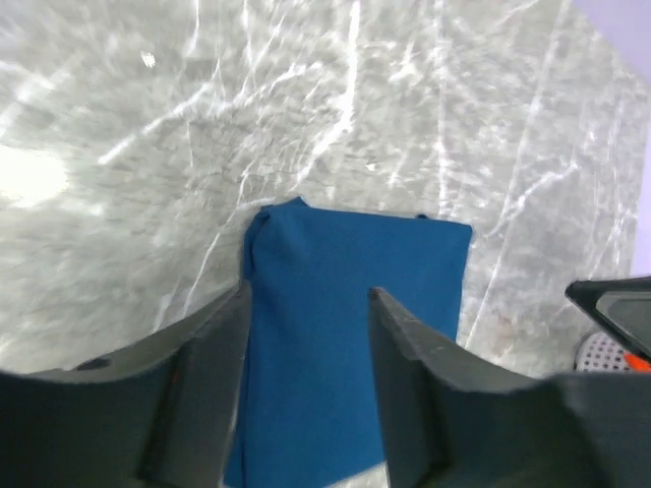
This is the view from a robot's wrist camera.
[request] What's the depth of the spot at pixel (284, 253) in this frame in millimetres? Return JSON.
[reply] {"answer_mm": 268}
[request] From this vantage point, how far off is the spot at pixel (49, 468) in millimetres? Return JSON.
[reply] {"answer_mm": 46}
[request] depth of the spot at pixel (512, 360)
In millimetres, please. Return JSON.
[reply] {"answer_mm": 471}
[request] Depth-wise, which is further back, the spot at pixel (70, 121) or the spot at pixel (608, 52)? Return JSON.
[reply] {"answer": "spot at pixel (608, 52)"}
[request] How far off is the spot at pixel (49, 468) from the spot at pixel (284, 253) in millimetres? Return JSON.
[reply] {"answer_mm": 223}
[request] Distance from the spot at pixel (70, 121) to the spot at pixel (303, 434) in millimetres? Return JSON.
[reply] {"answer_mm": 244}
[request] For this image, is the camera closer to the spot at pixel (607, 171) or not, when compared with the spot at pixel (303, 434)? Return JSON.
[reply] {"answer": false}
